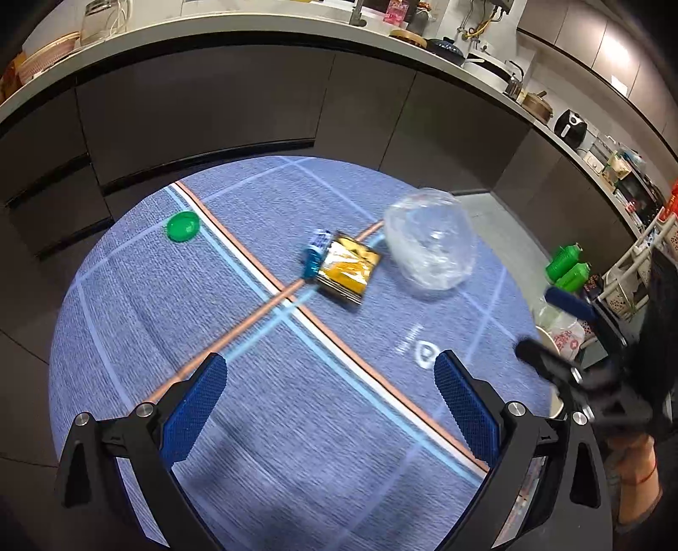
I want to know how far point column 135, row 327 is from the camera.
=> 16.8 centimetres
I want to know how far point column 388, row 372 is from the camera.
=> 20.1 centimetres
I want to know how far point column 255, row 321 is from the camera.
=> 20.0 centimetres
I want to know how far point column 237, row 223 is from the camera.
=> 25.4 centimetres
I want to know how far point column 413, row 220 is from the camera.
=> 24.6 centimetres
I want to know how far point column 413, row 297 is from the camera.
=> 25.0 centimetres
